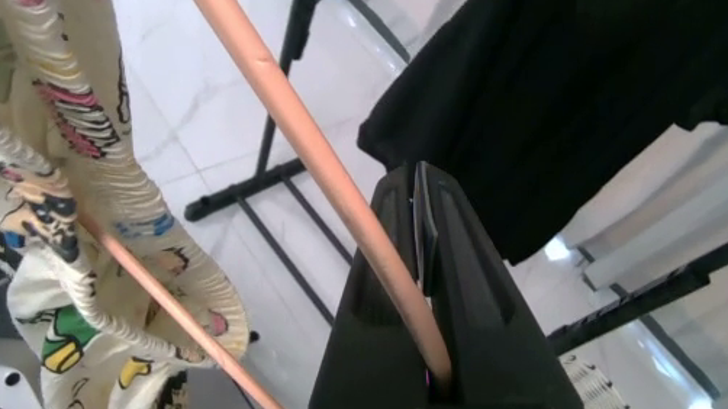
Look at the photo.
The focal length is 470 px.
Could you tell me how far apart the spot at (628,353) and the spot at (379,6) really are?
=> 150 cm
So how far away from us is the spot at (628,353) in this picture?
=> 138 cm
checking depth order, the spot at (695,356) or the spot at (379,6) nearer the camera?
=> The spot at (695,356)
